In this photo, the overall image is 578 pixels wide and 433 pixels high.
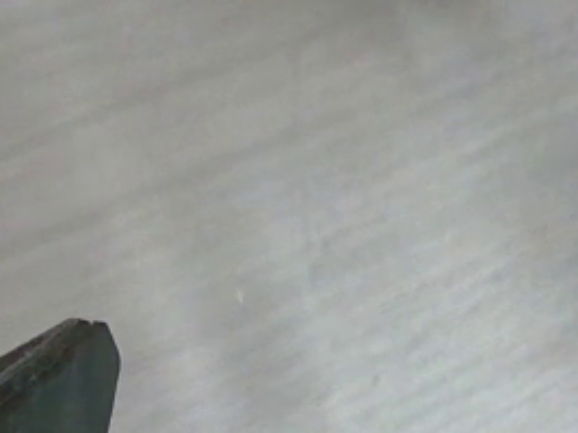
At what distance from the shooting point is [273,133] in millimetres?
388

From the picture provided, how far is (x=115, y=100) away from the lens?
37.9 centimetres

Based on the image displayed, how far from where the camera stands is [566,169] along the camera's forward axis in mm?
409

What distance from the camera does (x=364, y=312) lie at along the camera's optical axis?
381mm

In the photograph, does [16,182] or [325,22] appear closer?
[16,182]

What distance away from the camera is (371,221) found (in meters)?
0.388

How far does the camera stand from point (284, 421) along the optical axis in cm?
36.8

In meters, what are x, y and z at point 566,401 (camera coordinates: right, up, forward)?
(0.132, -0.088, 0.390)

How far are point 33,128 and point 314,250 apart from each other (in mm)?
130

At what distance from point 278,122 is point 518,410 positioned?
6.82 inches

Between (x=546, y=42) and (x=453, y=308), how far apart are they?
144mm

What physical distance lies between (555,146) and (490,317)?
0.092 meters

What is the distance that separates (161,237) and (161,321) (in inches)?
1.42

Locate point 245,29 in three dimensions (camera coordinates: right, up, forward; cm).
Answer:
(-1.9, 8.5, 39.3)

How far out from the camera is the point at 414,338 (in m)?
0.383

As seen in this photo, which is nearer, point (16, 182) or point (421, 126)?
point (16, 182)

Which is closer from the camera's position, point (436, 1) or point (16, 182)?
point (16, 182)

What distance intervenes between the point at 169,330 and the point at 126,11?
0.463ft

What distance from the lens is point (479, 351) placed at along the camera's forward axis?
1.269 ft

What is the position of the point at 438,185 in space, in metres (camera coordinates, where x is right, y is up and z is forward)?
(0.071, 0.015, 0.396)

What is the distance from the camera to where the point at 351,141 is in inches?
15.48
